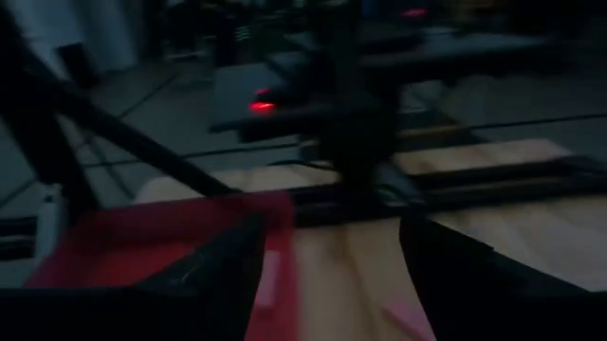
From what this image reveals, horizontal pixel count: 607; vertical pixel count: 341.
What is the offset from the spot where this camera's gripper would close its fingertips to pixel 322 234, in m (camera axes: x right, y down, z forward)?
(0.011, 0.065, 0.299)

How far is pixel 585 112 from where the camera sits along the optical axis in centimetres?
265.2

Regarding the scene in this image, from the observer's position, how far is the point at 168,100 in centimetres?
387.0

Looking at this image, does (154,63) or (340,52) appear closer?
(340,52)

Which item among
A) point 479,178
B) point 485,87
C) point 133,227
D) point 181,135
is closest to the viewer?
point 133,227

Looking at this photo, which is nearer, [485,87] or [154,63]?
[485,87]

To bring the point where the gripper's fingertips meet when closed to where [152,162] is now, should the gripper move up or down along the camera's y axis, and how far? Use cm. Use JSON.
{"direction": "up", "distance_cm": 2.9}

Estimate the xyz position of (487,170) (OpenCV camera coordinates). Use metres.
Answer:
(0.286, -0.002, 0.483)

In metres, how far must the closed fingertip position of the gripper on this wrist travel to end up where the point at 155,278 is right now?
0.063

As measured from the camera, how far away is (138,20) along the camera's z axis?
4437mm

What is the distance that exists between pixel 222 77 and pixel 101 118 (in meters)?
0.684

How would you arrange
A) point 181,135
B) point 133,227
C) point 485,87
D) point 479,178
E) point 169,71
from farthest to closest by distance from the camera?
1. point 169,71
2. point 485,87
3. point 181,135
4. point 479,178
5. point 133,227

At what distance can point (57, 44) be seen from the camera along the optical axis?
400.6 centimetres

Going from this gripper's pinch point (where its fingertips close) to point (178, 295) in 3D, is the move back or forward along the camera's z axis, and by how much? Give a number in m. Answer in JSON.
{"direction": "back", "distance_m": 0.057}

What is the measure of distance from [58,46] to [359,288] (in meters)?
5.227

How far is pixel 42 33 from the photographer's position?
3814 mm

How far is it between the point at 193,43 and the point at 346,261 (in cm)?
464.1

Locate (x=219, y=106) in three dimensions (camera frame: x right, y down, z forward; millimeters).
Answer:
(-203, -152, 717)

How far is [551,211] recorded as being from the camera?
0.410 meters

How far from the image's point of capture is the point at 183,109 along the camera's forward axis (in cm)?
354.6

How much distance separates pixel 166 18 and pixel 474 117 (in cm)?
394.4

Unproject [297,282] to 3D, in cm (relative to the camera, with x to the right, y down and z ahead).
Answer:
(-1.0, 12.3, 34.0)

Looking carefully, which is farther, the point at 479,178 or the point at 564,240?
the point at 479,178

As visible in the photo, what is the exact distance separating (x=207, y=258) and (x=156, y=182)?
0.553m

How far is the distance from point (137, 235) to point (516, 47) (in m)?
0.829

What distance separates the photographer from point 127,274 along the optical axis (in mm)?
364

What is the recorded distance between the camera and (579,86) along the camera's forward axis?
3223 mm
